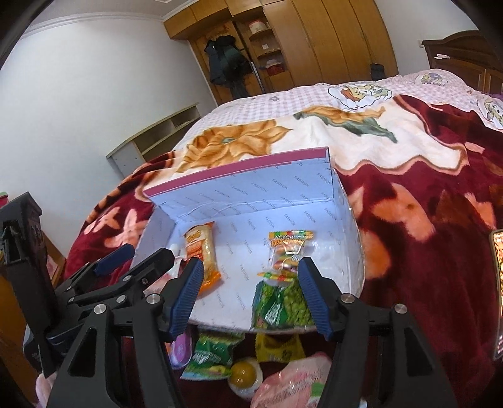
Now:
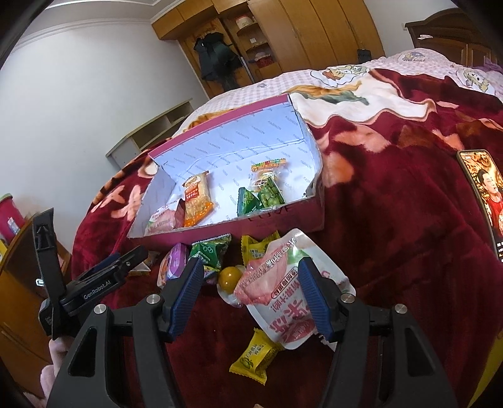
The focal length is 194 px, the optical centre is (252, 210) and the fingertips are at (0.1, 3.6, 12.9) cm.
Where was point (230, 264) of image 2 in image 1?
[241, 355]
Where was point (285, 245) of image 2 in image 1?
[310, 376]
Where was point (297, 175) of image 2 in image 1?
[324, 254]
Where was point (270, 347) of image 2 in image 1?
out of view
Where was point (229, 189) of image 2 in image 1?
[240, 254]
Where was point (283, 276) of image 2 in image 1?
[304, 404]
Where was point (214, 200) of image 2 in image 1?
[222, 266]
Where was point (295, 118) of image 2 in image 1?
[329, 176]
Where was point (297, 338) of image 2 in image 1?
out of view
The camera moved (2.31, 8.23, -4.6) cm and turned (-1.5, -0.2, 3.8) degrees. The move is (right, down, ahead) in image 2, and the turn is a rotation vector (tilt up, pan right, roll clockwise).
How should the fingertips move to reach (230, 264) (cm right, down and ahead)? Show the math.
Match in image 1: (241, 355)
Lens distortion: too large to triangulate
Depth by eye ≈ 20.5 cm
Right of the camera ≈ -2.4 cm
Down from the camera ≈ 5.9 cm
From the fingertips = (right, down, depth) − fingertips = (-2.4, 5.9, 20.5) − (0.1, 3.6, 12.9) = (-2.5, 2.3, 7.6) cm
Is that point where the fingertips would close? no
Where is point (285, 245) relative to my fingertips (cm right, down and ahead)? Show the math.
Match in image 1: (310, 376)
Lens distortion: too large to triangulate
Depth by eye ≈ 13.9 cm
Right of the camera = (x − centre x) × depth / focal length = (285 − 252) × 13.9 / 194 = 2.4 cm
Down from the camera = (y − centre y) × depth / focal length = (245 − 210) × 13.9 / 194 = 2.5 cm
From the fingertips = (right, down, depth) − fingertips = (2.4, 2.5, 13.9) − (0.1, 3.6, 12.9) = (2.3, -1.1, 1.0) cm
Is that point where the fingertips would close? maybe
